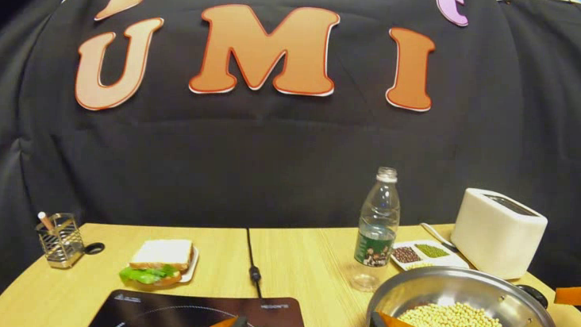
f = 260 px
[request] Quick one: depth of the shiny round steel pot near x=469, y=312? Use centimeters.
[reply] 23.7 centimeters
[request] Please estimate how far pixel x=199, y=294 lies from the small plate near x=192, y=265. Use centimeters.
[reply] 9.1 centimeters
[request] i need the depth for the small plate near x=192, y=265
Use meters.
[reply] 0.437 meters
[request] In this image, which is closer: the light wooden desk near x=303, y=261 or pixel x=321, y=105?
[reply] The light wooden desk near x=303, y=261
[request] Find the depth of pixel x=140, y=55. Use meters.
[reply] 0.593 meters
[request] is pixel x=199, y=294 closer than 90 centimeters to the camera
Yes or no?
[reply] Yes
